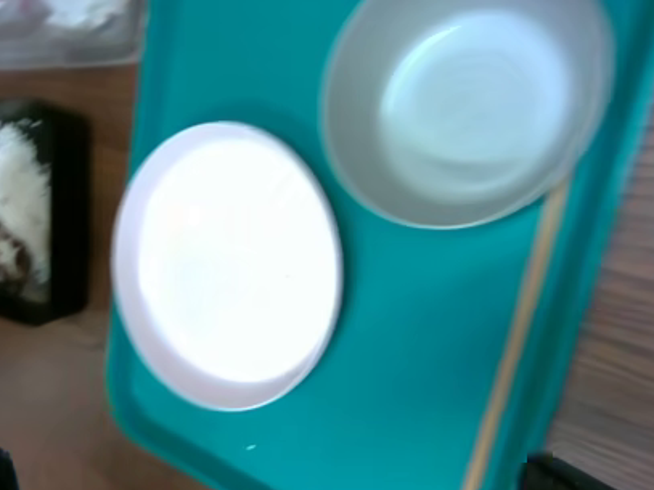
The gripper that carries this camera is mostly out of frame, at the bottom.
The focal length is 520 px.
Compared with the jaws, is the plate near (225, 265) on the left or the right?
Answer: left
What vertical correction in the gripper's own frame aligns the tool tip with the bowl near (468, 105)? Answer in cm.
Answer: up by 4.6 cm
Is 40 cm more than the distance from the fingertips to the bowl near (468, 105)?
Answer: yes
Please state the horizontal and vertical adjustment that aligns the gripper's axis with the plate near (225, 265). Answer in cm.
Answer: left by 2.9 cm and down by 6.5 cm
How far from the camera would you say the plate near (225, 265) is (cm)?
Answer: 36.0 cm
